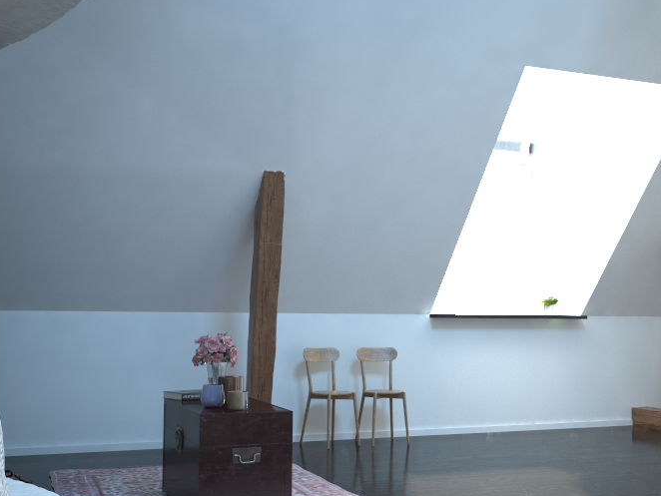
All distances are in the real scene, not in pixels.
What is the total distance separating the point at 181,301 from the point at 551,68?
300 centimetres

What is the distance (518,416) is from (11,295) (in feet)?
13.2

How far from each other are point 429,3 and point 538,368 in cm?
335

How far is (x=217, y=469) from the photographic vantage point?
12.7ft

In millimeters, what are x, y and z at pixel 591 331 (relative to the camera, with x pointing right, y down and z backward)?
(2249, 722, -7513)

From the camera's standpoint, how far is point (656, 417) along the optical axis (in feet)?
23.9

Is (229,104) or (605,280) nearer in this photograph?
(229,104)

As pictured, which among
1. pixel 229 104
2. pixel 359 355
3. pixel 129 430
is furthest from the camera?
pixel 359 355

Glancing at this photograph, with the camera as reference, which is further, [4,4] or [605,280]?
[605,280]

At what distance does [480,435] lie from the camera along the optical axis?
6890 millimetres

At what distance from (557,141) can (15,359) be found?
4.77 meters

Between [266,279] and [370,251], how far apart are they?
0.94 m

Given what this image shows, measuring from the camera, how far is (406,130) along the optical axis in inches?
231

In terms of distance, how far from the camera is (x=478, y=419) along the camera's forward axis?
7.08 meters

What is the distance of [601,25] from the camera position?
5771mm

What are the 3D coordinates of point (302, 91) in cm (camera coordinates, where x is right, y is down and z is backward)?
(-17, -97, -551)

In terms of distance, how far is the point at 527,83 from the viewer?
20.5 feet

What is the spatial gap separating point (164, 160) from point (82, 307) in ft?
4.15

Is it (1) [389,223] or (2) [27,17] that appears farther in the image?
(1) [389,223]

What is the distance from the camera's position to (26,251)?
5702 mm

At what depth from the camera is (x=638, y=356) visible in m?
7.67

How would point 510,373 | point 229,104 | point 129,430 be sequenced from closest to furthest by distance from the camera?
point 229,104 < point 129,430 < point 510,373

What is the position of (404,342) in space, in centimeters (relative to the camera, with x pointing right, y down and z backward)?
(58, 74, -690)
